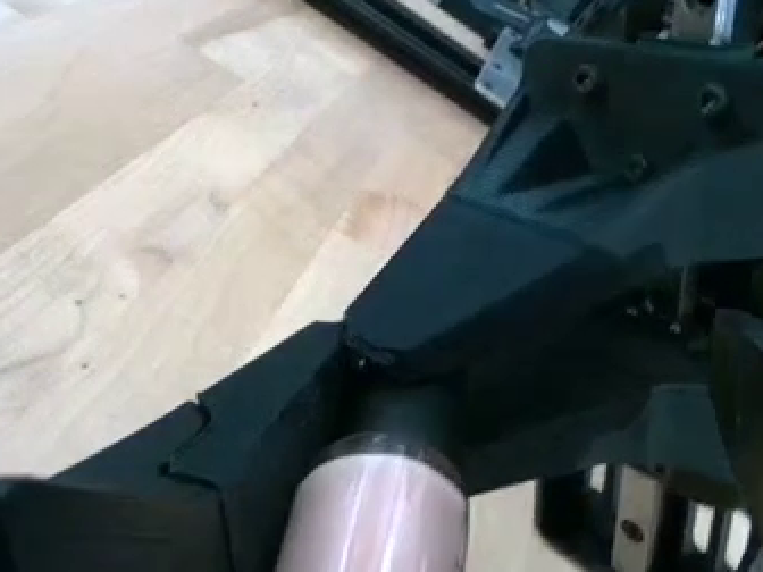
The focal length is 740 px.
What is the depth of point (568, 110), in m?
0.14
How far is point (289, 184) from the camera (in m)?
0.39
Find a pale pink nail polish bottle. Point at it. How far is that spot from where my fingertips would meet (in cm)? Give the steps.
Where the fingertips would meet: pixel (535, 336), depth ≈ 11.0 cm
Pale pink nail polish bottle: pixel (378, 523), depth ≈ 7.2 cm
Ahead = object depth - fingertip depth = 7.2 - 11.0 = -3.8 cm
Right of the fingertips ≈ -1.9 cm
Down from the fingertips ≈ 1.2 cm
Total distance = √(ahead² + right² + down²) = √((-3.8)² + (-1.9)² + 1.2²) = 4.4 cm
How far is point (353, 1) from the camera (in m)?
0.58
